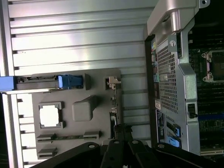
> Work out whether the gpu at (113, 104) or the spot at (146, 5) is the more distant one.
The spot at (146, 5).
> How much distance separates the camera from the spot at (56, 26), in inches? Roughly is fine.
15 inches.
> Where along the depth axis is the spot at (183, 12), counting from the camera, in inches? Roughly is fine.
8 inches.
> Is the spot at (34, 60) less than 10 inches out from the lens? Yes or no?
No.
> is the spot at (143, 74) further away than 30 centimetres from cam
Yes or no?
Yes.
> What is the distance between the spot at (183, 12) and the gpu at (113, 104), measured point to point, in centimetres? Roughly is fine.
19 centimetres.
